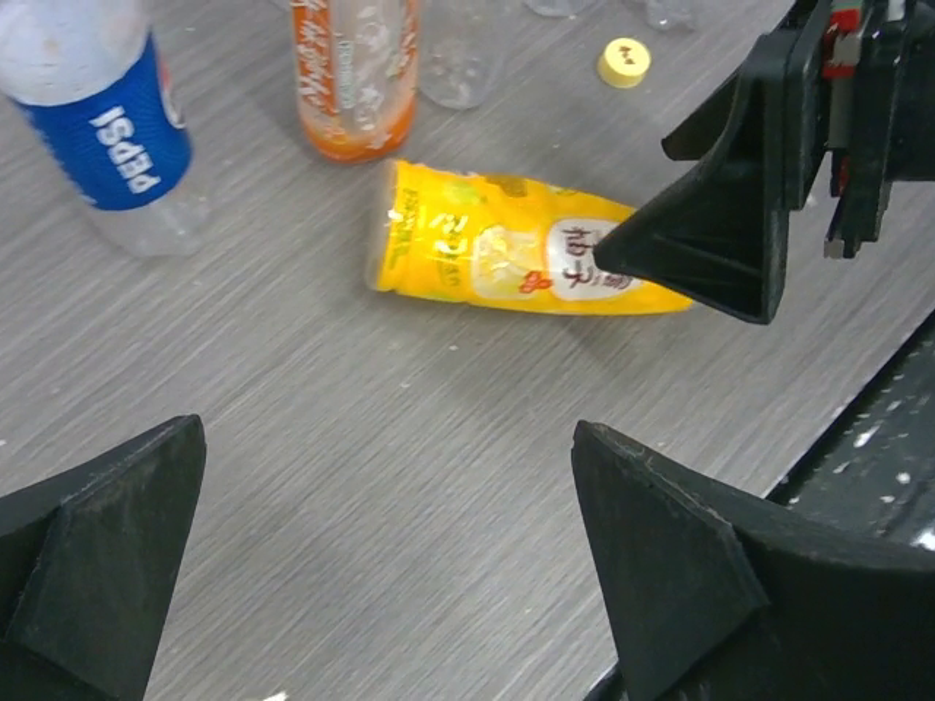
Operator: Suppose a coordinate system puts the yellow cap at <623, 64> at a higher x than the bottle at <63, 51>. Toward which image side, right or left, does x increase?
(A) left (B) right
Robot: B
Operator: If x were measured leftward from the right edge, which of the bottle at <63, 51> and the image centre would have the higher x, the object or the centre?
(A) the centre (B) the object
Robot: B
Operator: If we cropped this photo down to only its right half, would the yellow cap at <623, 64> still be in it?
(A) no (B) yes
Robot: B
